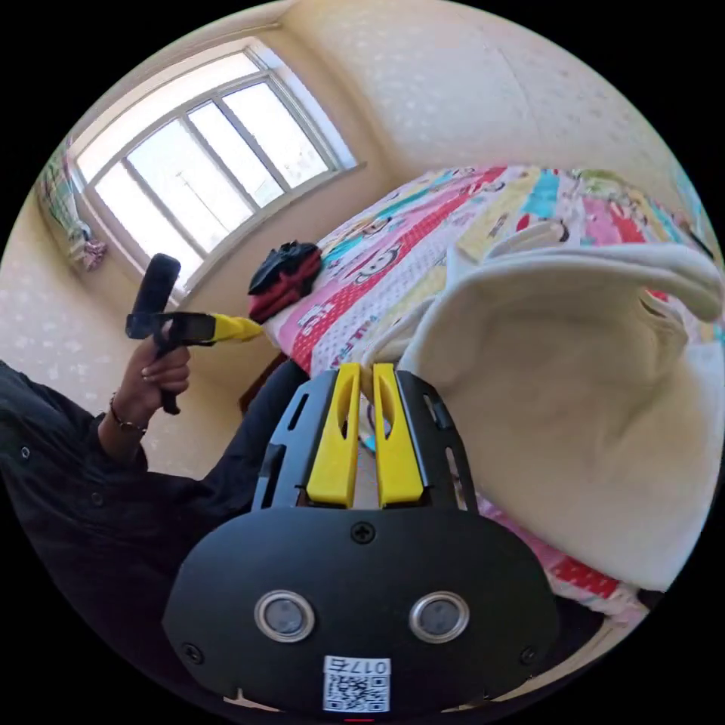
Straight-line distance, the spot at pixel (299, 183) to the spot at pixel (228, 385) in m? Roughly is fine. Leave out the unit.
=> 1.95
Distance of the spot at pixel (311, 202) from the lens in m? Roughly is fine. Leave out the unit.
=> 1.42
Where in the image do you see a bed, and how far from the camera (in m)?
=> (393, 264), 0.62 m
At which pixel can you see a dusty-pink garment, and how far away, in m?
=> no dusty-pink garment visible
